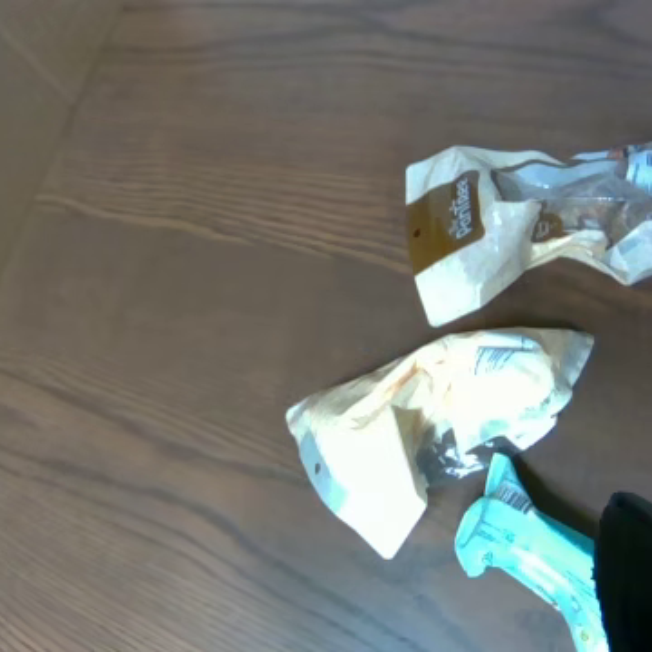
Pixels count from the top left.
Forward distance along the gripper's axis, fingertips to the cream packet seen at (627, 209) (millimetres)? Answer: 302
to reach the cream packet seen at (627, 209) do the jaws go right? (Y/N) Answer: Y
